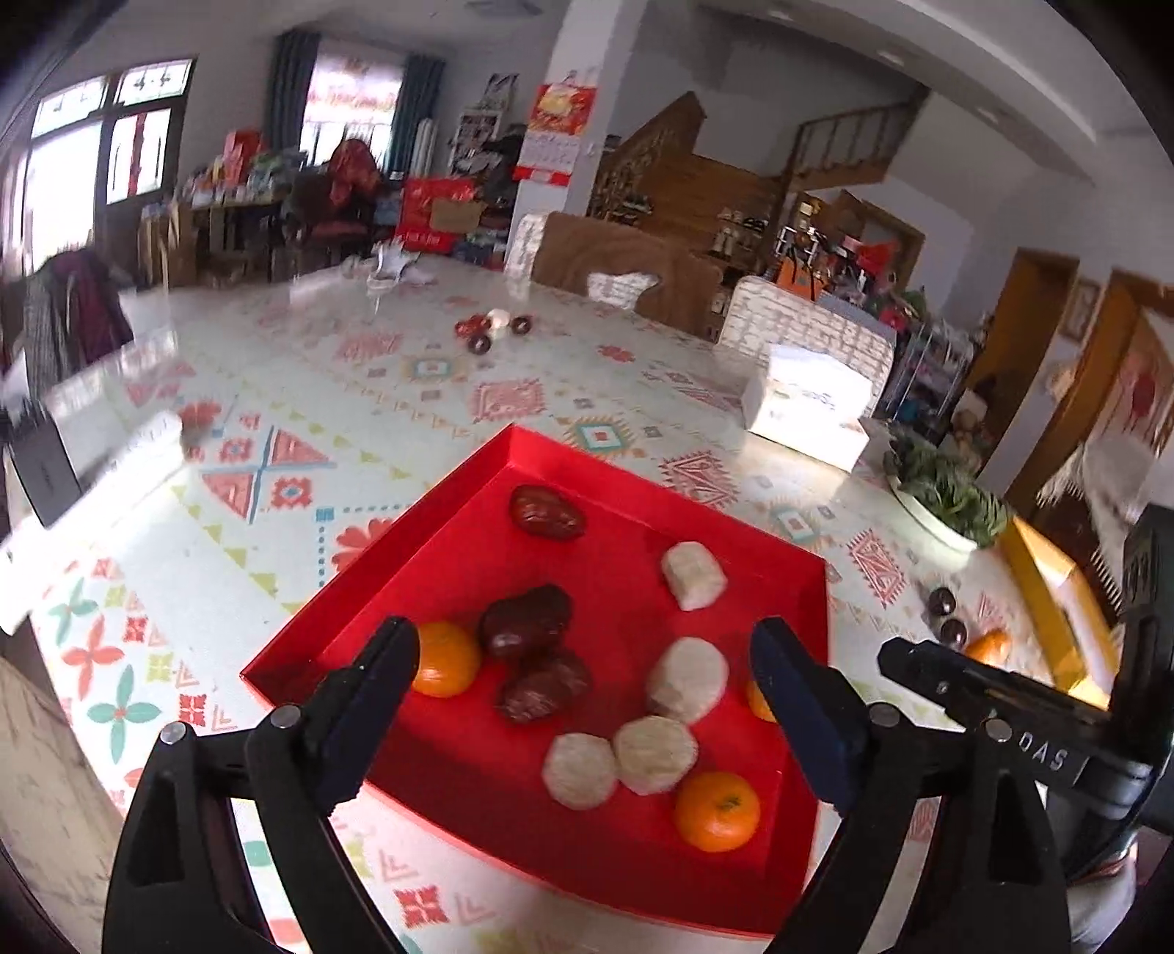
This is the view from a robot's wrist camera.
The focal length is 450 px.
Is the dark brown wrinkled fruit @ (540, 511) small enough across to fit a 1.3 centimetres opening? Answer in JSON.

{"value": false}

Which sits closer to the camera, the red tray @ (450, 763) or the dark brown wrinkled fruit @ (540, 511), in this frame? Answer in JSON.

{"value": "red tray"}

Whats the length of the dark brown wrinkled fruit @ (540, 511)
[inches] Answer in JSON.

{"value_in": 1.8}

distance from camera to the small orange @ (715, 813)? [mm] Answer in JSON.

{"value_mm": 137}

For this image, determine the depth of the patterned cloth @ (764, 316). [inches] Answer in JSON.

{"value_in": 33.9}

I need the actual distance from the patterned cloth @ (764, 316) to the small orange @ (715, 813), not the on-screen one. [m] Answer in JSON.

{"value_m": 0.943}

